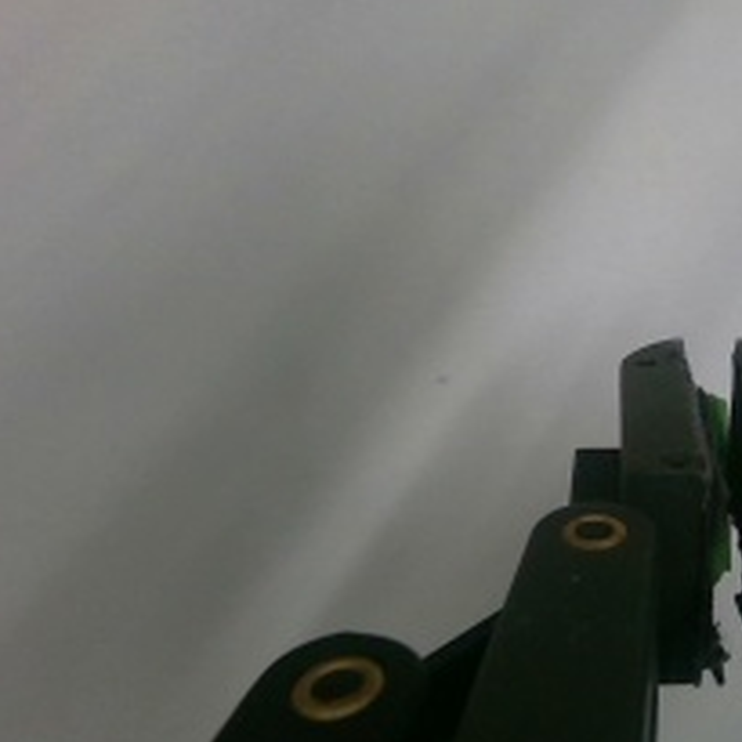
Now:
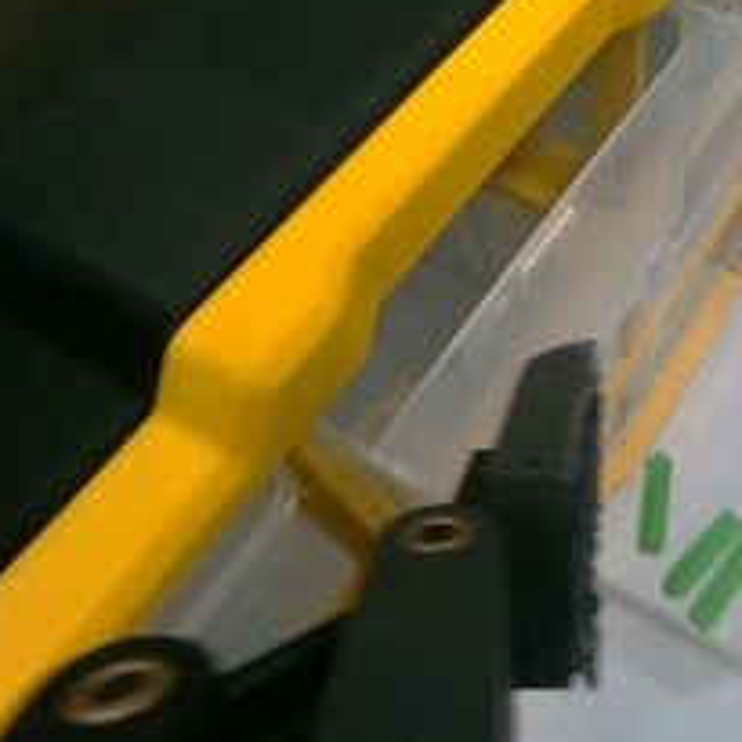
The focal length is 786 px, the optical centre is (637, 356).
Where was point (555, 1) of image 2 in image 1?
out of view
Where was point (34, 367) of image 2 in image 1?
out of view
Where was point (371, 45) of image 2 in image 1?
out of view
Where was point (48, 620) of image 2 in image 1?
out of view
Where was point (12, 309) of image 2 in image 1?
out of view
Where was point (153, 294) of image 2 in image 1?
out of view
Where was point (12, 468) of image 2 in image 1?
out of view
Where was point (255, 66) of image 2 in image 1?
out of view
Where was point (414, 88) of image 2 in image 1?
out of view
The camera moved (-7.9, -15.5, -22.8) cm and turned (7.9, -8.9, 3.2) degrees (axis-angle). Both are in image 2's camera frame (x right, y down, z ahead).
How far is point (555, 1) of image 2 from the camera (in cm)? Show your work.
Match in image 1: out of view, so can't triangulate
Depth by eye: about 14.1 cm
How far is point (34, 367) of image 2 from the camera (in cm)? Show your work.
Match in image 1: out of view, so can't triangulate
Depth by eye: about 11.0 cm
